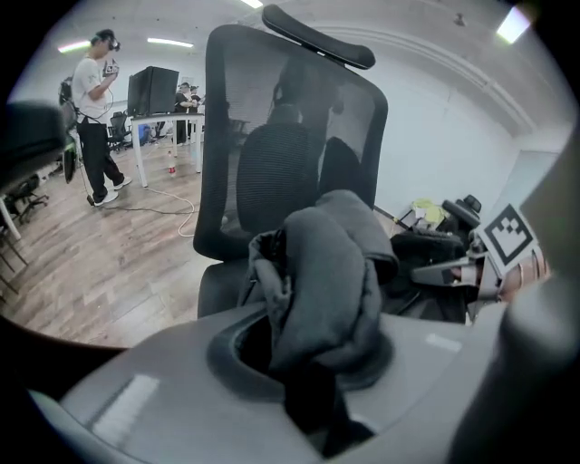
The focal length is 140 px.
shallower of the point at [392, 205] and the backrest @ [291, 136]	the backrest @ [291, 136]
